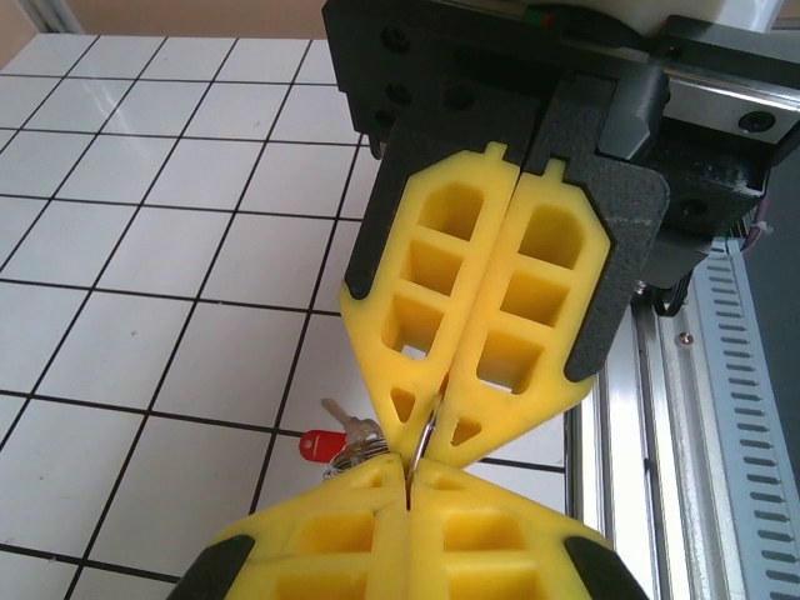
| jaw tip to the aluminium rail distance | 0.30 m |
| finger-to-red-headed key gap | 0.26 m |
